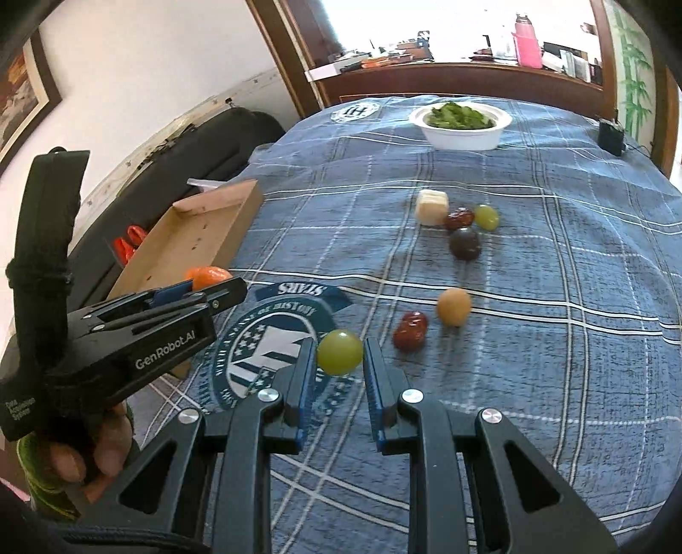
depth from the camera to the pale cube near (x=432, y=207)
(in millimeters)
I'd estimate 224 millimeters.
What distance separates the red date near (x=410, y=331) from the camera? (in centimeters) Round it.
Around 16 centimeters.
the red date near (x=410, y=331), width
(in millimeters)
It's about 21 millimeters across.
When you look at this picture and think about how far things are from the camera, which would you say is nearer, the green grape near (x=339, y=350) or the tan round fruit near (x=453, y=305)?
Pretty sure it's the green grape.
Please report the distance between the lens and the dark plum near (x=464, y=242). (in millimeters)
Depth: 190 millimeters.
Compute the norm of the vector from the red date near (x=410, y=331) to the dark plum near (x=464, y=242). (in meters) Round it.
0.09 meters
